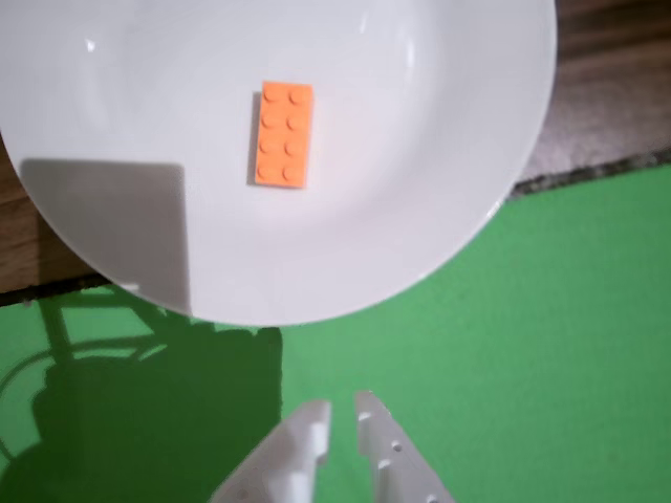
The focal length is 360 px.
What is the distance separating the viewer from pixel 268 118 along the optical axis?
13.1 cm

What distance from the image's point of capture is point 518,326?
0.145 m

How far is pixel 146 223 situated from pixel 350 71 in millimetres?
98

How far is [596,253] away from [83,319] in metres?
0.211

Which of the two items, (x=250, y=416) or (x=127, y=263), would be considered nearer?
(x=127, y=263)

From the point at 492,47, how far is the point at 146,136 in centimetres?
13.2

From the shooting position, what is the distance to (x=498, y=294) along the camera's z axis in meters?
0.145

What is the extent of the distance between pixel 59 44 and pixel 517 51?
0.166 meters

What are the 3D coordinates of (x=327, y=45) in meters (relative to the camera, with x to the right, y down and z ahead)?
(0.008, -0.090, 0.143)

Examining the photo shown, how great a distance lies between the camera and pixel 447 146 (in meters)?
0.132

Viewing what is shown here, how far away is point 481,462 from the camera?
0.145 meters

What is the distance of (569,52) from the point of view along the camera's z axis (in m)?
0.139

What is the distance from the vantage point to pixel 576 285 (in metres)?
0.143

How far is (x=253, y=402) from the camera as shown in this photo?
0.151 metres

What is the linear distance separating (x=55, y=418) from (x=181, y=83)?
151 millimetres

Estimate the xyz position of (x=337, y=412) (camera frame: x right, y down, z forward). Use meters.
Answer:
(0.013, 0.056, 0.149)

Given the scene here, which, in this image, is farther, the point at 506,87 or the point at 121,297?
the point at 121,297

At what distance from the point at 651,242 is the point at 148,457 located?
222mm

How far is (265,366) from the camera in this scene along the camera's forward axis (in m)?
0.151

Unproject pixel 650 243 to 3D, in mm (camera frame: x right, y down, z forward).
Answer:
(135, -12, 141)
